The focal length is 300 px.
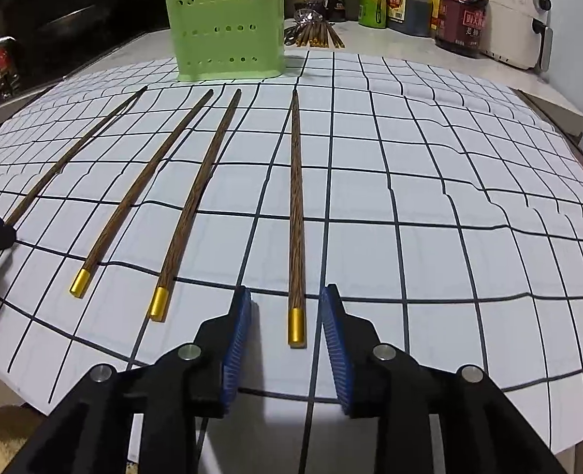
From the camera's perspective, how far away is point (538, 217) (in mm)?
163

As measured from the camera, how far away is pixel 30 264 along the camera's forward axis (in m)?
0.144

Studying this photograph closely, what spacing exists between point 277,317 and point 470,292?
0.098 meters

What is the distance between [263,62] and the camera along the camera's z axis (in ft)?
1.009

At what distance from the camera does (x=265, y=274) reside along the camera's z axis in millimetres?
144

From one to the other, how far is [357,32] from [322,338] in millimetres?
679

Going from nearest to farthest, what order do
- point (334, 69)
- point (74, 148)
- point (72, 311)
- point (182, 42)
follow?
point (72, 311) → point (74, 148) → point (182, 42) → point (334, 69)

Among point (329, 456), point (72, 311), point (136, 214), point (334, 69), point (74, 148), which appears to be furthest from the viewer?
point (334, 69)

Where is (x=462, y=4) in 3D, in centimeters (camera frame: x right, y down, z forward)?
(36.3, -47.6, 39.8)

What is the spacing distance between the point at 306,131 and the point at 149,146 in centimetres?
13.3

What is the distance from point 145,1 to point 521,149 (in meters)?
1.038

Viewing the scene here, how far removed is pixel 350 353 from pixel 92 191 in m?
0.212

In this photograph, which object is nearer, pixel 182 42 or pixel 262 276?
pixel 262 276

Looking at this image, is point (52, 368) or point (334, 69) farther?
point (334, 69)

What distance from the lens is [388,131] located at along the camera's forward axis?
0.232 meters

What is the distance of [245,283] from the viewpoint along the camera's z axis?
0.141m

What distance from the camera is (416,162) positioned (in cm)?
20.2

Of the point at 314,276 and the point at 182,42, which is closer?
the point at 314,276

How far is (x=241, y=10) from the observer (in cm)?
25.6

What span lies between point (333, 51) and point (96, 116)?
360 millimetres

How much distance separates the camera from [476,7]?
38.8cm

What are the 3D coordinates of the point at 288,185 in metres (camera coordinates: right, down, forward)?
(-0.002, -0.032, 0.186)

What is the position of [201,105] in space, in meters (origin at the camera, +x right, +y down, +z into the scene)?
(-0.090, -0.132, 0.270)
